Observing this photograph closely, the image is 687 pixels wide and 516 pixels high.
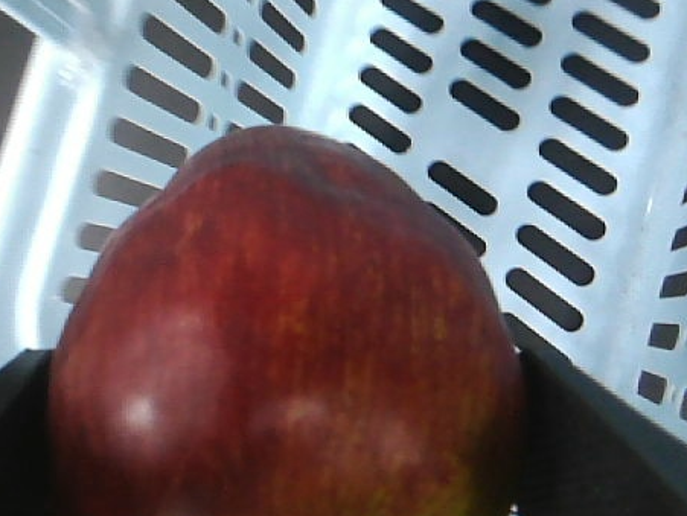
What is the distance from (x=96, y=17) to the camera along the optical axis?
0.21 meters

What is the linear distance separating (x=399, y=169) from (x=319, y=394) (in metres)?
0.24

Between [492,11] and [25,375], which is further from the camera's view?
[492,11]

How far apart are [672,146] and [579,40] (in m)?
0.06

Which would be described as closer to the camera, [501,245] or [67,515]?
[67,515]

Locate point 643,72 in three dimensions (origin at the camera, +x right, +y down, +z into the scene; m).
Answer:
(0.117, -0.073, 0.310)

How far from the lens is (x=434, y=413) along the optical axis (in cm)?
9.3

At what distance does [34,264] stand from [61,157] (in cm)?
3.0

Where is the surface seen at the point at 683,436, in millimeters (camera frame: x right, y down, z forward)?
(88, 46, 213)

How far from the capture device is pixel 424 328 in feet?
0.31

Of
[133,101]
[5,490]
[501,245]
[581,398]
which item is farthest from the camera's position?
[501,245]

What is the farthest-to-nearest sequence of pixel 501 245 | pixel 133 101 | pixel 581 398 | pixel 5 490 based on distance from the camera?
pixel 501 245 → pixel 133 101 → pixel 581 398 → pixel 5 490

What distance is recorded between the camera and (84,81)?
206mm

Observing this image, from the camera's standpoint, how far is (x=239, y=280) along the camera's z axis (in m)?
0.09

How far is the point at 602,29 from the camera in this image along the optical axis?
0.31 metres

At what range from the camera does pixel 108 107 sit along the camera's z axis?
0.21 meters

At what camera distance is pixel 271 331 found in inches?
3.44

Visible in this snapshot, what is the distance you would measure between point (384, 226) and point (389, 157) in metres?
0.23

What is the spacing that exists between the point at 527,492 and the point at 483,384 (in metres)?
0.01

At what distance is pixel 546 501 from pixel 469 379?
0.02 m

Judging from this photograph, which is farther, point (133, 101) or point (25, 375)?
point (133, 101)

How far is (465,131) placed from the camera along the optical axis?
12.61 inches

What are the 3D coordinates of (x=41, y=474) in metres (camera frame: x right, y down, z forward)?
(-0.034, 0.024, 0.085)
